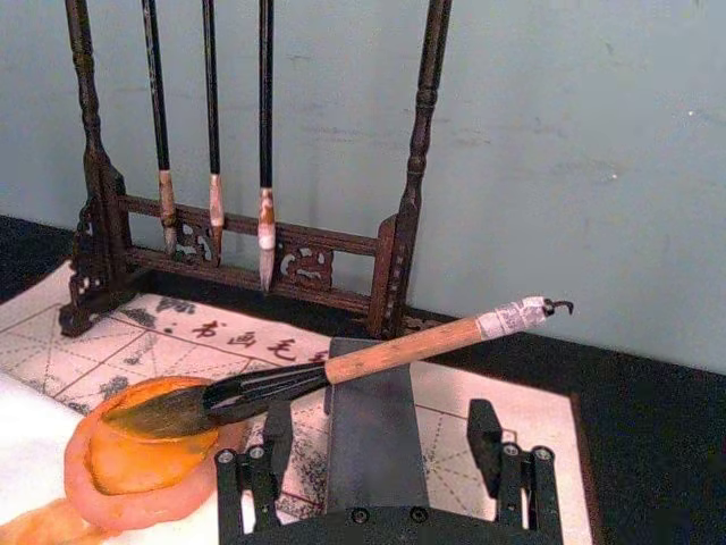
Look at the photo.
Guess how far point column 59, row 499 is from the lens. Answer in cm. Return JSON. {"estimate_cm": 22.9}
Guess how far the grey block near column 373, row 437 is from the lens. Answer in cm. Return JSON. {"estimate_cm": 21.1}
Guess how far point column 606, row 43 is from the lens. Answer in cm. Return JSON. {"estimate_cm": 32.5}
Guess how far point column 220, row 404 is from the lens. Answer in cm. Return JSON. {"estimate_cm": 23.8}
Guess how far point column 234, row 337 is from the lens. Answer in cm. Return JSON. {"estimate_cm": 37.7}
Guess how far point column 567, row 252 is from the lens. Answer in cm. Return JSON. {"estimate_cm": 39.4}
